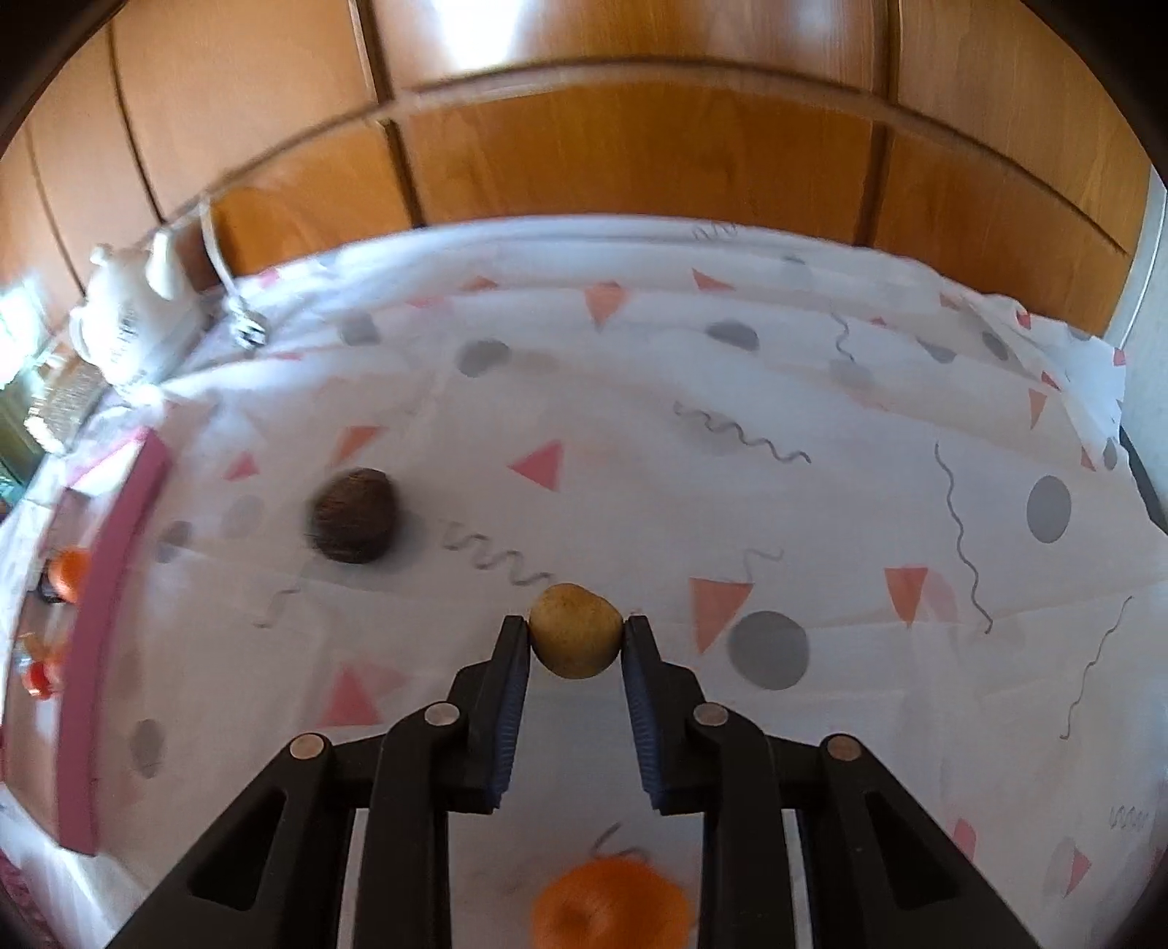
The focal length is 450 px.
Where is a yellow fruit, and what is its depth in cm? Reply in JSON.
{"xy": [574, 624], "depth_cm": 11.2}
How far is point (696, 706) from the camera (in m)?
0.08
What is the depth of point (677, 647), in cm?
14.3
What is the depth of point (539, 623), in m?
0.12
